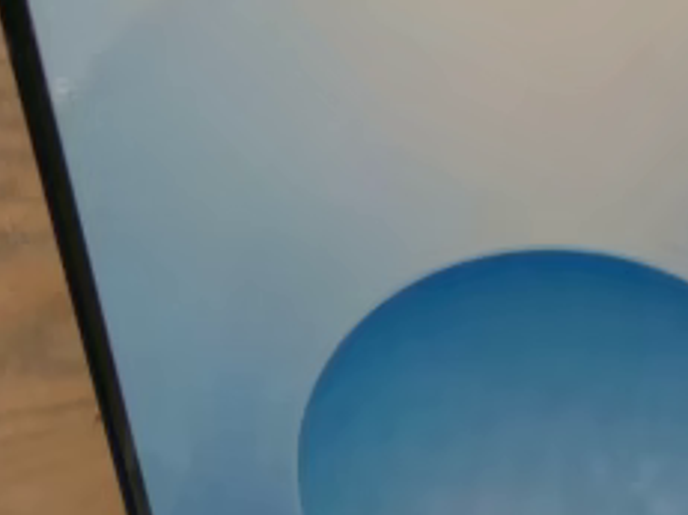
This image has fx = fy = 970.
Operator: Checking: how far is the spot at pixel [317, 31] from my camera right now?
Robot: 2.7 in
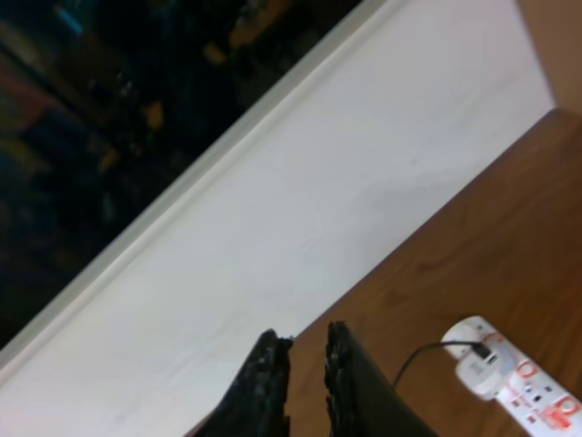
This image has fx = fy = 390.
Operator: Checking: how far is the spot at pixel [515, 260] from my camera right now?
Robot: 23.5 in
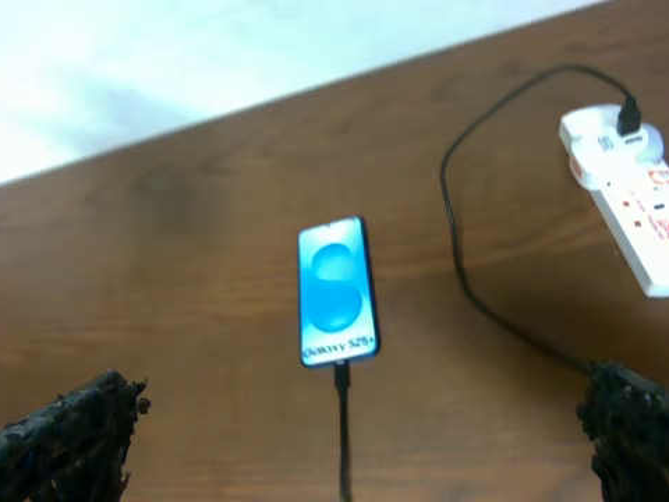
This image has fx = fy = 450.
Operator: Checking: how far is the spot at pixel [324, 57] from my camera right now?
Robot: 24.1 in
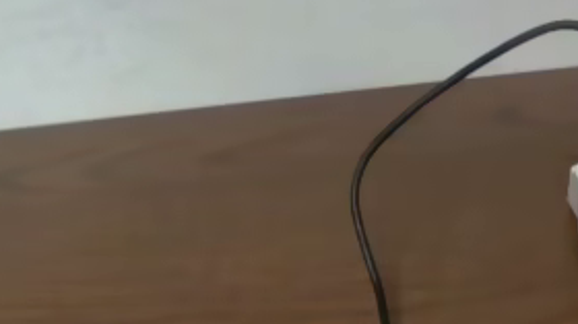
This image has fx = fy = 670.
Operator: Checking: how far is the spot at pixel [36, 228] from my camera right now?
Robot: 19.1 in
